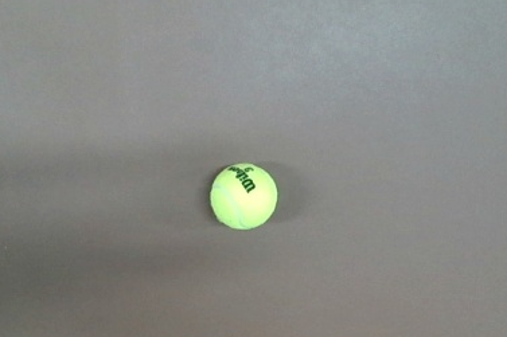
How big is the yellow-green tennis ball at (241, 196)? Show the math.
True size ≈ 6.7 cm
Opposite edges: (210, 196), (276, 196)
Size in pixels = 276 - 210 = 66 px
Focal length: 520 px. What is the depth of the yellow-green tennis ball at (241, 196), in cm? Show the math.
Distance from the camera = focal length * true size / size in pixels = 520 * 6.7 / 66 = 52.8 cm
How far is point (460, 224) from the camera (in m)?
0.58
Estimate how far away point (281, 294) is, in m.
0.60
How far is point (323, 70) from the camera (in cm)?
53.1
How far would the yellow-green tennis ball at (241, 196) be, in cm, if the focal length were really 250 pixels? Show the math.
Distance from the camera = focal length * true size / size in pixels = 250 * 6.7 / 66 = 25.4 cm
